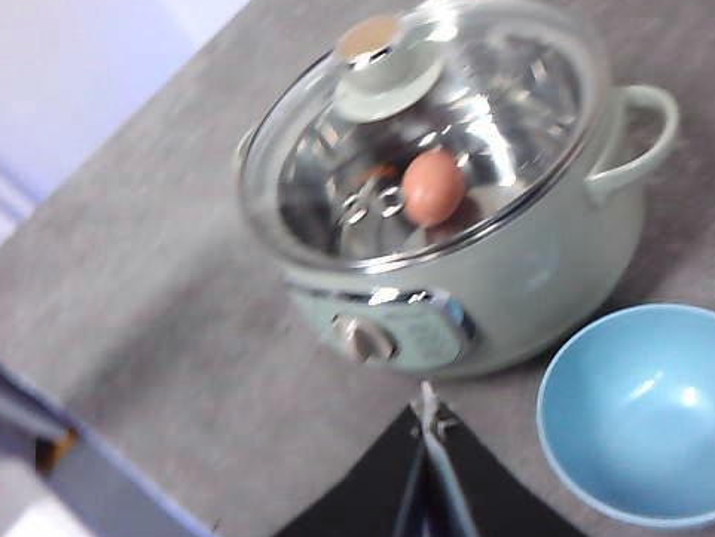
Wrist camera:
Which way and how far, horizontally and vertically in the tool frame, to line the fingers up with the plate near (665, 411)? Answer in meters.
right by 0.133 and down by 0.127

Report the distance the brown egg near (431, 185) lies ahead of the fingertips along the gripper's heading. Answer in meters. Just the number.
0.325

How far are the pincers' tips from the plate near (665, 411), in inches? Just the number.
11.0

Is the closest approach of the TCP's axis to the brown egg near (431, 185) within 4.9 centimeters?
yes

